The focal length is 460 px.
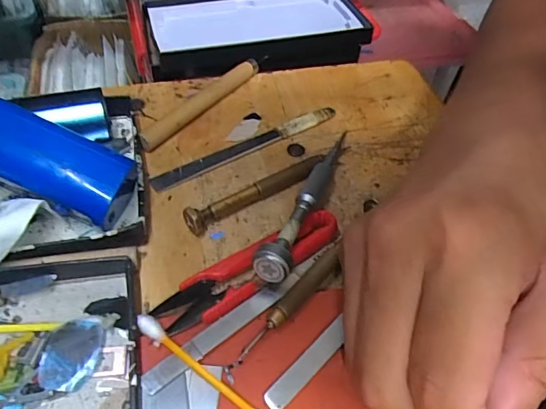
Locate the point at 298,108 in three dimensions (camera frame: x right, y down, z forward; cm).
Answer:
(1.7, -6.4, 30.9)

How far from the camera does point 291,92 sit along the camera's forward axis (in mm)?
321

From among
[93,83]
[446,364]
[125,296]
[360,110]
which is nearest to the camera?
[446,364]

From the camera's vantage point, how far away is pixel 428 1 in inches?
19.49

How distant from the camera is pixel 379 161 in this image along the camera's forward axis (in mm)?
282

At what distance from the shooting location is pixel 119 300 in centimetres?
20.4

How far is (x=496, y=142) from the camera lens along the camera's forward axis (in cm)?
17.4

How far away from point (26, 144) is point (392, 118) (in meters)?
0.217

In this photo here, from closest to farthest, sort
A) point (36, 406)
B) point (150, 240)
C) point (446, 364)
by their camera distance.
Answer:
point (446, 364) → point (36, 406) → point (150, 240)

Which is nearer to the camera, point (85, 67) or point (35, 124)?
point (35, 124)

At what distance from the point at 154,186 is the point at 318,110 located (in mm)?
118

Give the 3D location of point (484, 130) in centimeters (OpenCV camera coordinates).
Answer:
(8.4, -2.9, 18.5)

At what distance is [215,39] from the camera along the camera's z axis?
0.400 metres

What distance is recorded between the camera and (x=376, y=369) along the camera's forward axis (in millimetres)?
150

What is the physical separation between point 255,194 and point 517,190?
0.438 feet

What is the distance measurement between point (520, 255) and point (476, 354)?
3.1cm

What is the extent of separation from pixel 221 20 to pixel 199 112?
0.493ft

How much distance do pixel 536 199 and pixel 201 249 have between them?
14.9 centimetres

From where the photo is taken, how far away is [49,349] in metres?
0.184

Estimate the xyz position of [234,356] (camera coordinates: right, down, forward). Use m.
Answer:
(-0.016, 0.063, 0.191)

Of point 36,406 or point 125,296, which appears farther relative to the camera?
point 125,296

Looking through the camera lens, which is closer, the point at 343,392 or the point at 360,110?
the point at 343,392

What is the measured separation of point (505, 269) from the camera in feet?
0.436
